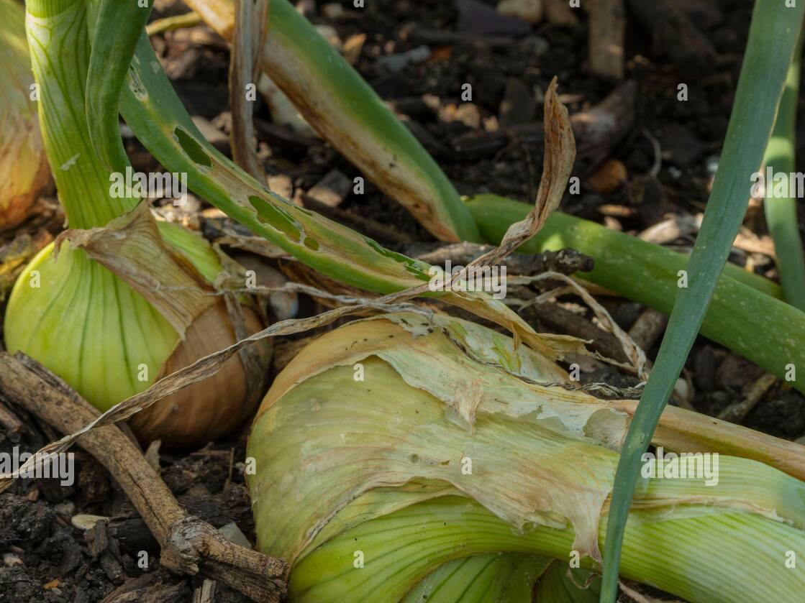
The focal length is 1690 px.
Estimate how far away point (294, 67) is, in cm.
53.5
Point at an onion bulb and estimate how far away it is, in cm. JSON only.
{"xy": [135, 329], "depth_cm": 48.2}
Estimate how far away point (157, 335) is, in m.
0.483
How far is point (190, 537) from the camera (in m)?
0.448
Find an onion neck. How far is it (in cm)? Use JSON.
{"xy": [66, 92], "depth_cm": 46.4}
